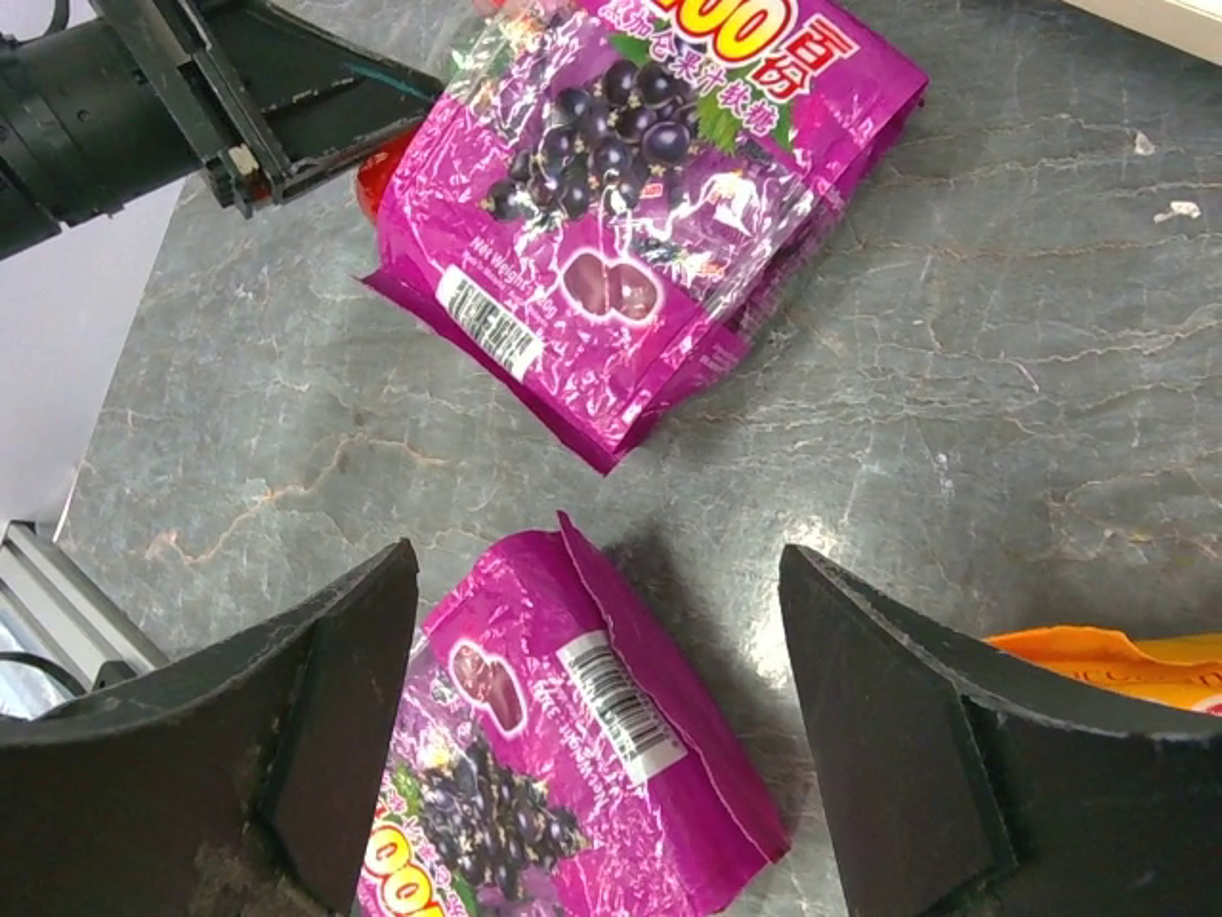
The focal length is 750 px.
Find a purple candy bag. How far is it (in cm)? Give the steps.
Pixel: (600, 191)
Opposite edges: (464, 60), (777, 279)
Size in the image = √((777 − 464)² + (279 − 60)²) = 382 px
True size ≈ 13.3 cm
Depth = focal length × true size ÷ size in the image = 750 × 13.3 ÷ 382 = 26.1 cm
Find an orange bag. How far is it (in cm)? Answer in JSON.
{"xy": [1177, 673], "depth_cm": 16.5}
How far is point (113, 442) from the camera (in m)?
0.537
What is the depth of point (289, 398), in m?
0.437
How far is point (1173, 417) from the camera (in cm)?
21.7
